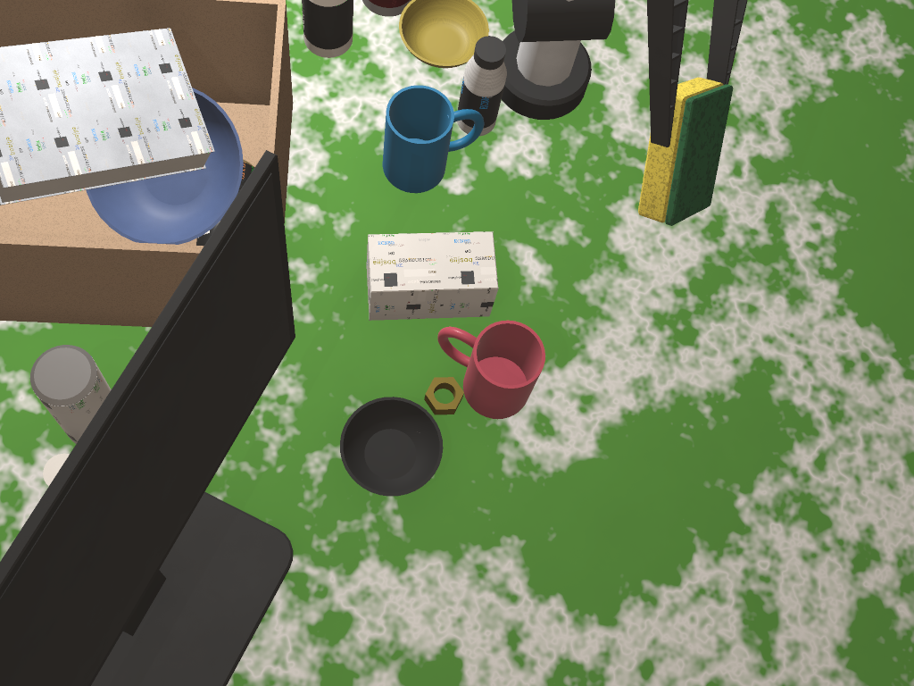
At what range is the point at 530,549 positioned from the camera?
1.04m

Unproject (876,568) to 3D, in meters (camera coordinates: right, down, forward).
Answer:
(0.396, 0.213, 1.067)

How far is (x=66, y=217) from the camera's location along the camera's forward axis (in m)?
1.11

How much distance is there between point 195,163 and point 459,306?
279mm

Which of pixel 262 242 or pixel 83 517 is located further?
pixel 262 242

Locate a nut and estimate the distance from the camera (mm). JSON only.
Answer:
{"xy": [446, 385], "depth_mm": 1080}

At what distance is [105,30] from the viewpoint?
1.07 metres

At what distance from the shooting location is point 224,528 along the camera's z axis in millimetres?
1012

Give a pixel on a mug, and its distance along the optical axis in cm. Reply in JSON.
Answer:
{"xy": [422, 123], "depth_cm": 115.6}

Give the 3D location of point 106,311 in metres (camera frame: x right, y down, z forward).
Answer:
(-0.325, -0.029, 1.049)

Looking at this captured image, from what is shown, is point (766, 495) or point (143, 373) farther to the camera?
point (766, 495)

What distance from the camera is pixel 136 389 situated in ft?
2.14

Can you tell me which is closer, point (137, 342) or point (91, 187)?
point (91, 187)

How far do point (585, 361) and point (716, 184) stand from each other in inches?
10.04

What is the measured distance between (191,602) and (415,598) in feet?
0.65

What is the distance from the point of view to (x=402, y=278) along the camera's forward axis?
1.05 m

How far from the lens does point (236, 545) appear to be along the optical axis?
1.01m

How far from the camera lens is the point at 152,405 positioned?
695mm

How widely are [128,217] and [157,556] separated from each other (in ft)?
1.15
